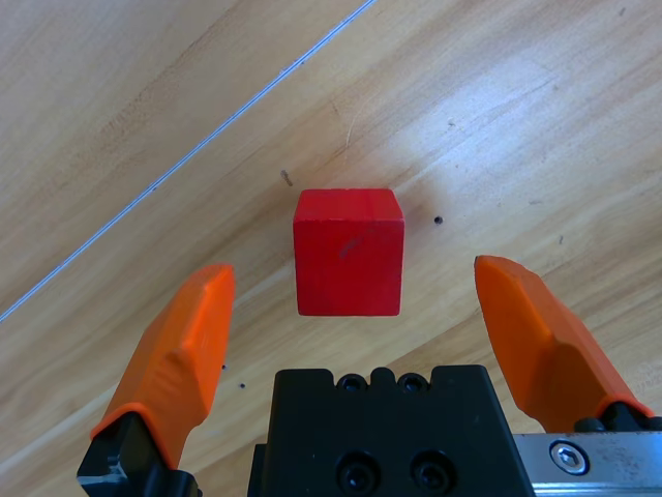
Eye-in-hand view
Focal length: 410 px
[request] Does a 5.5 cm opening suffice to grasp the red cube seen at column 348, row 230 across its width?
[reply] Yes.
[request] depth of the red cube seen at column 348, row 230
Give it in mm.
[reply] It's 145 mm away.
